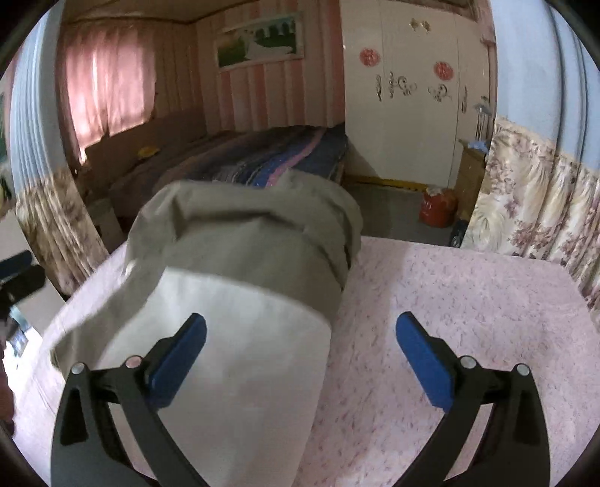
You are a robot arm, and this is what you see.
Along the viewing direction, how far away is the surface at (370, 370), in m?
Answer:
Approximately 0.201 m.
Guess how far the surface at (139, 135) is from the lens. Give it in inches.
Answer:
Estimated at 77.4 in.
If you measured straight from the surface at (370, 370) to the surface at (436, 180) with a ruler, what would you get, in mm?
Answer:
I'd say 2567 mm.
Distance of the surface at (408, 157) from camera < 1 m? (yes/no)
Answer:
No
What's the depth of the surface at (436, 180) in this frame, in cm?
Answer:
The depth is 215.3 cm.
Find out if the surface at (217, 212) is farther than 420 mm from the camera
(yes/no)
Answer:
No
